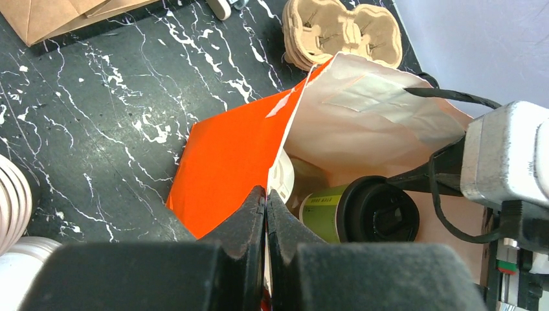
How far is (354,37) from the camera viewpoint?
413 mm

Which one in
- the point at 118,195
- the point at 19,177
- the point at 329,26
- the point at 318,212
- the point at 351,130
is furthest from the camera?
the point at 329,26

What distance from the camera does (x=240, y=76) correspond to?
0.40m

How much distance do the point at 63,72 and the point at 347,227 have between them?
0.33 m

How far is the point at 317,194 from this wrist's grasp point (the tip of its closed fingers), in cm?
18.0

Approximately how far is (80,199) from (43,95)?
0.12m

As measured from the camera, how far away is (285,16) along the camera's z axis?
37.6cm

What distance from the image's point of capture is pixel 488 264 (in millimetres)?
146

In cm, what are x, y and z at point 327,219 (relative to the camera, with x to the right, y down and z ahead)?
(5.8, 6.1, 27.7)

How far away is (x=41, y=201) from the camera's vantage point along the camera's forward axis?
285 mm

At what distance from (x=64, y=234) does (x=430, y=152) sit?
1.230 feet

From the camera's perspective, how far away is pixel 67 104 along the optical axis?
0.976 ft

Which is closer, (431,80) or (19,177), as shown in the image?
(19,177)

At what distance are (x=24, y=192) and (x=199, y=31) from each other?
0.27 metres

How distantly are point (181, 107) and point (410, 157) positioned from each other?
27.0 cm

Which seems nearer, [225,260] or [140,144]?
[225,260]

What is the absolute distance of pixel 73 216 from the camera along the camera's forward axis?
298 millimetres

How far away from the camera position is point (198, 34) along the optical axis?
36.9 cm

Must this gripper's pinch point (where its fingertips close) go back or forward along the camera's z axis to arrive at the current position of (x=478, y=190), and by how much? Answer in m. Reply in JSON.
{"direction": "back", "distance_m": 0.031}

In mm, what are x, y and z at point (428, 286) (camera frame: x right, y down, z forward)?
(17, 14, 30)

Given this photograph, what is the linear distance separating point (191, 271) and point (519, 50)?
689 millimetres

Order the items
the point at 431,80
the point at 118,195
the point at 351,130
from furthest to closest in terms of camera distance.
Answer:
the point at 431,80 → the point at 118,195 → the point at 351,130

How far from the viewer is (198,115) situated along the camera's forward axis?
366mm

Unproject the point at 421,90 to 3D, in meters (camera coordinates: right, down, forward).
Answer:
(0.108, -0.048, 0.198)

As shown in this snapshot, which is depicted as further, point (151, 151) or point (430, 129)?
point (151, 151)

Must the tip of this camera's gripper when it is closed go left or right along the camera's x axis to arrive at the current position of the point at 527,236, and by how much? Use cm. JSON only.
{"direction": "right", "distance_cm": 10.0}

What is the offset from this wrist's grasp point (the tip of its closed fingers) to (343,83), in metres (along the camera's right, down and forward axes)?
(0.057, -0.072, 0.055)
